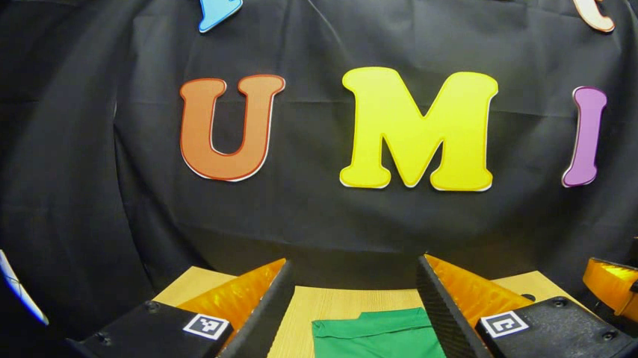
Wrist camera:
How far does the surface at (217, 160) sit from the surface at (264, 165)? 11 centimeters
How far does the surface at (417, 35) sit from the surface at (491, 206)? 42 centimeters
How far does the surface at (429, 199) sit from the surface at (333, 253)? 23 centimeters
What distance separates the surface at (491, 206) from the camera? 40 centimeters
